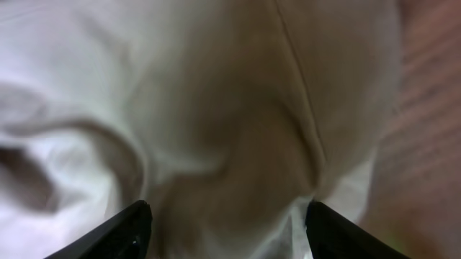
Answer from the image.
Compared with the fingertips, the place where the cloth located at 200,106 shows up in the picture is higher.
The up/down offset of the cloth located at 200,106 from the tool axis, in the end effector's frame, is 4cm up.
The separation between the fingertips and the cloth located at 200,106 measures 5cm.
